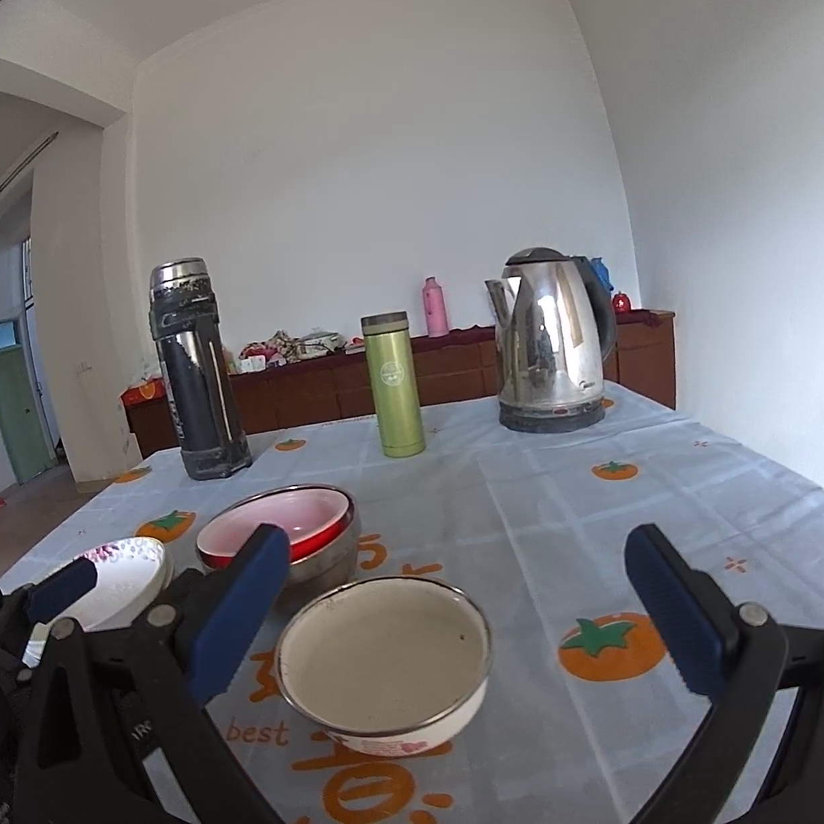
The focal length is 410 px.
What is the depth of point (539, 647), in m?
0.204
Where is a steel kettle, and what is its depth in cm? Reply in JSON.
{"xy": [551, 302], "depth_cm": 52.1}
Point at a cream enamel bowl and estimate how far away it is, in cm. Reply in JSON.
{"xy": [383, 662], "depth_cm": 20.0}
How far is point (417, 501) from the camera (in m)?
0.404
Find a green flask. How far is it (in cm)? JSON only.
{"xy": [390, 362], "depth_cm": 50.5}
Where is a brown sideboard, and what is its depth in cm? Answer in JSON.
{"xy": [453, 366], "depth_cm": 225.1}
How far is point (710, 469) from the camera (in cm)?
36.0
